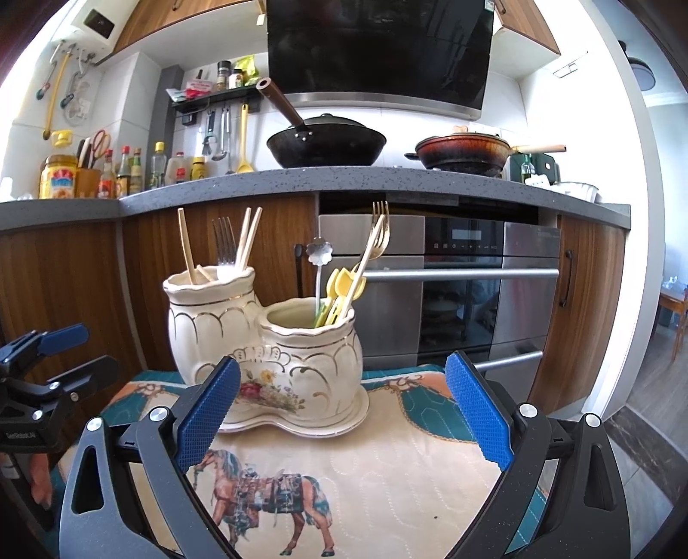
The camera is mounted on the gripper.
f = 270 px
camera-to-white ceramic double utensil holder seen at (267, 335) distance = 196 millimetres
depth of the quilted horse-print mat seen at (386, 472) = 174 millimetres
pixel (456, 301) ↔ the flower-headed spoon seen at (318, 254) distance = 371 millimetres
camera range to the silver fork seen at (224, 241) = 235 millimetres
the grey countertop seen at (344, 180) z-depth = 430 millimetres
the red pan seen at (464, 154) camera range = 641 millimetres
